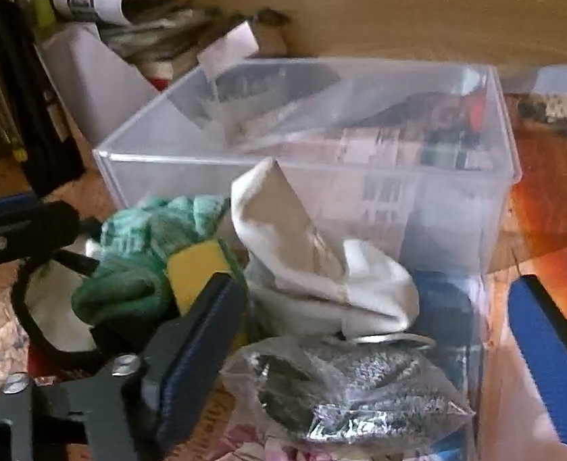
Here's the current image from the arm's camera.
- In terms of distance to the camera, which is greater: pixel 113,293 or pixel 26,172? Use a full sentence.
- In this photo, of pixel 113,293 and pixel 26,172, the more distant one is pixel 26,172.
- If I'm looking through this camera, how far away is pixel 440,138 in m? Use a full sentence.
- Measured from the camera, pixel 440,138 is 0.338 m away.
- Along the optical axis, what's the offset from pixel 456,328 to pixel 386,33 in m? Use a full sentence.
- Pixel 386,33 sits deeper in the scene than pixel 456,328, by 0.191 m.
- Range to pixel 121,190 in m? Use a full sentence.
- Looking through the camera, pixel 121,190 is about 0.274 m away.
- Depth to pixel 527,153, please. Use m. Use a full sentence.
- Pixel 527,153 has a depth from the camera of 0.301 m.
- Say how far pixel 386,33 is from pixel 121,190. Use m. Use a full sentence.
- The Euclidean distance from pixel 386,33 to pixel 121,190 measures 0.299 m.
